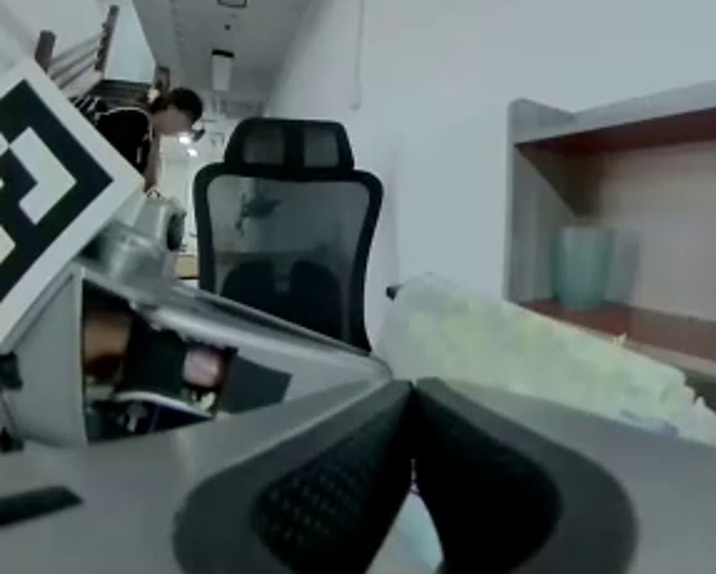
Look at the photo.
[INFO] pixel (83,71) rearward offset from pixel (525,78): 393 cm
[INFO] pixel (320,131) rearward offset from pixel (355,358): 87 cm
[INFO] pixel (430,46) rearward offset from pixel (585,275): 40 cm
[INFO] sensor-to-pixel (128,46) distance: 493 cm
